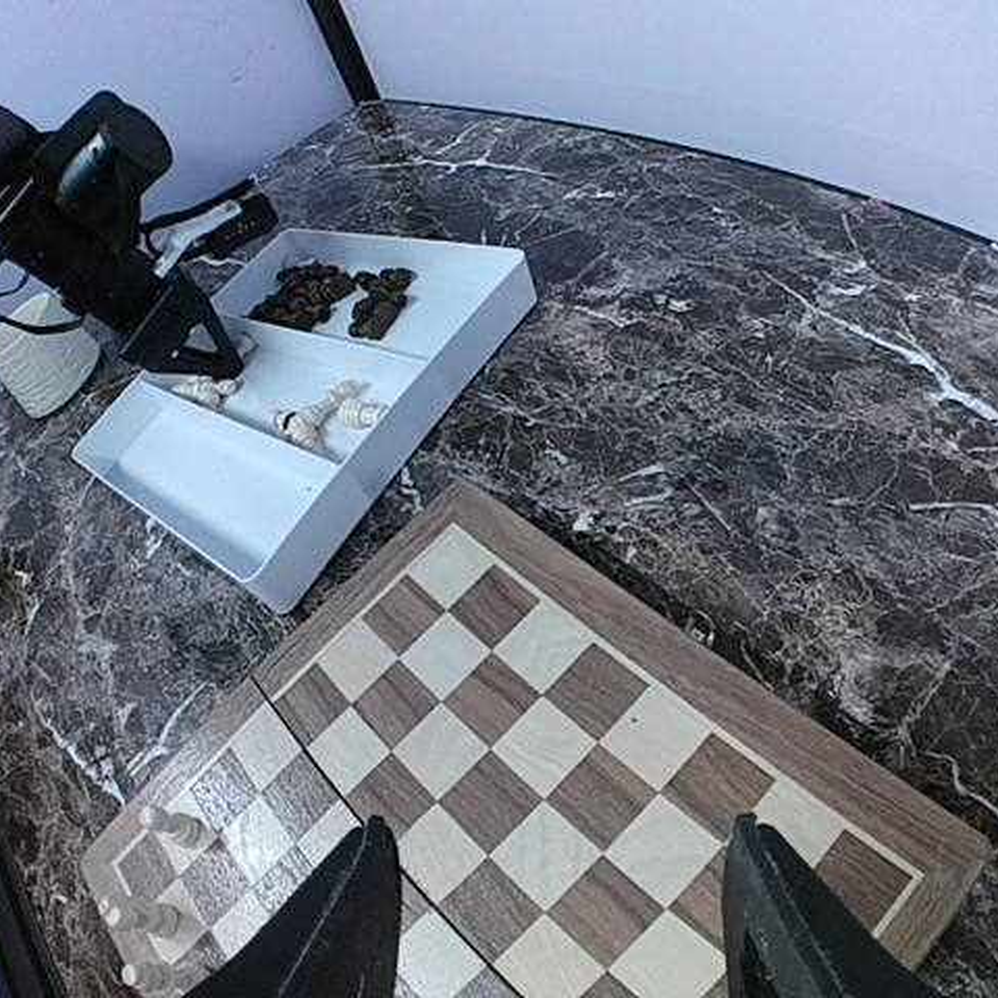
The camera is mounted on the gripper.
The left-right offset of the white divided tray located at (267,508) with respect to the end effector is 18 centimetres left.
In the gripper's forward direction, the gap from the tips to the white divided tray measures 30 centimetres.
